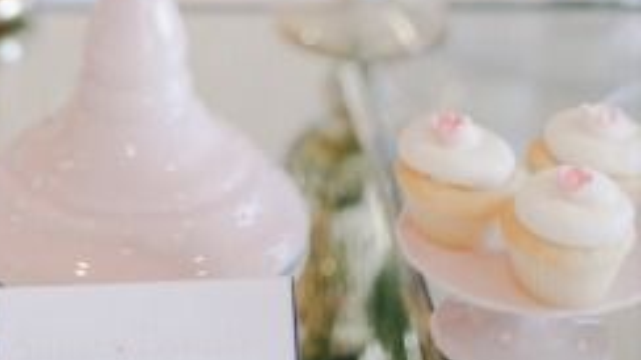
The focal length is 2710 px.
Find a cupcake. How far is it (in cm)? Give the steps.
Location: (568, 235)
Edge pixels: (563, 308), (574, 166)
Size in the image = √((574 − 563)² + (308 − 166)²) = 142 px
Actual size ≈ 5.5 cm
Depth = focal length × actual size / size in the image = 2710 × 5.5 / 142 = 105.0 cm
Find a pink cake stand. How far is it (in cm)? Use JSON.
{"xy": [135, 56], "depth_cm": 117.6}
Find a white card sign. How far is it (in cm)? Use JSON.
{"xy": [143, 345], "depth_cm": 106.2}
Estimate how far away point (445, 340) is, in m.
1.112
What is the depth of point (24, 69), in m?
1.377
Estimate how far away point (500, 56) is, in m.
1.403
